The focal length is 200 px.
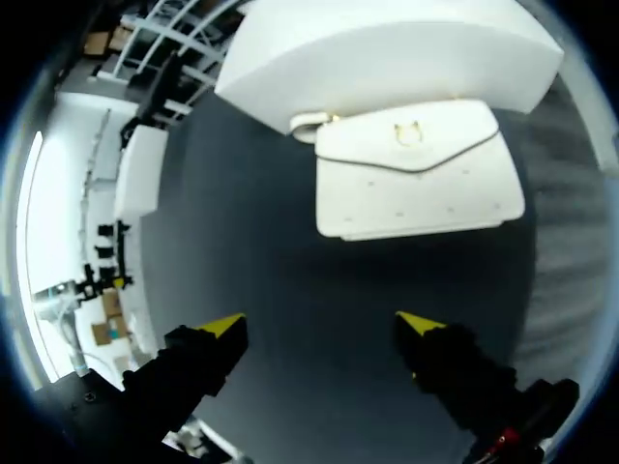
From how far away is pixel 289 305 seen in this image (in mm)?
290

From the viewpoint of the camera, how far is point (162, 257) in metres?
0.52

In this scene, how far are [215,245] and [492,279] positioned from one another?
453mm

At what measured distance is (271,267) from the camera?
0.998ft

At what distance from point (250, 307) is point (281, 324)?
7.1 cm

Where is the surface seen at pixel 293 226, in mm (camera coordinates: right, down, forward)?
(-36, -20, 285)

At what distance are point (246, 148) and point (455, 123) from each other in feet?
1.09

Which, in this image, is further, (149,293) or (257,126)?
(149,293)

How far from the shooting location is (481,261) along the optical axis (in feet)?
0.58

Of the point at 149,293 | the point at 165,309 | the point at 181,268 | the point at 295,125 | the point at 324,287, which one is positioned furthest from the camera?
the point at 149,293

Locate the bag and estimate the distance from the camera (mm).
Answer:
(415,179), 159 mm

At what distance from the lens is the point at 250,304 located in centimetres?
32.8

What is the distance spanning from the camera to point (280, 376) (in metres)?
0.30

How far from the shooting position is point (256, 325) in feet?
1.06

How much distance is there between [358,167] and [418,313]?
175 mm

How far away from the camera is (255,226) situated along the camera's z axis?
0.32 metres

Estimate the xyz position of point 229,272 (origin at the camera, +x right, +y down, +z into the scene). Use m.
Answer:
(-0.164, 0.058, 0.351)

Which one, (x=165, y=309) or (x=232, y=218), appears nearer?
(x=232, y=218)
